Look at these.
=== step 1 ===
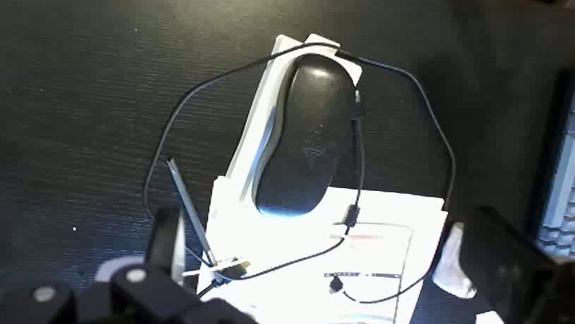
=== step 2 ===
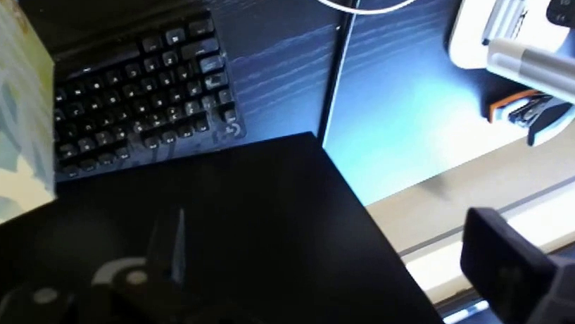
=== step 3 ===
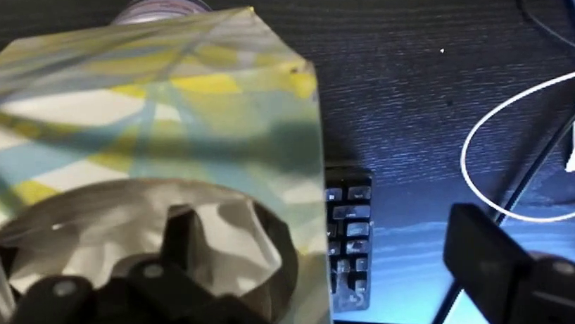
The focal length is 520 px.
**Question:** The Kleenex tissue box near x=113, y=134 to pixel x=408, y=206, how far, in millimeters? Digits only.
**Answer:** 474

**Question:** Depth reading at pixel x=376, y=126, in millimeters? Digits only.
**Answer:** 518

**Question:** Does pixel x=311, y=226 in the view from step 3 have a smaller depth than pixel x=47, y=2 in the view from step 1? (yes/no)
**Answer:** yes

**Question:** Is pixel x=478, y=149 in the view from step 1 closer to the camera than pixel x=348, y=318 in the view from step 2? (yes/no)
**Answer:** no

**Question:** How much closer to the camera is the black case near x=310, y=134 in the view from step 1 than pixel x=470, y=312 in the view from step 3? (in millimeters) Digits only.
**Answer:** 137

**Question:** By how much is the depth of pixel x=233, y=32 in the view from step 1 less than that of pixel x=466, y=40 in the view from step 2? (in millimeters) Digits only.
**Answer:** 146

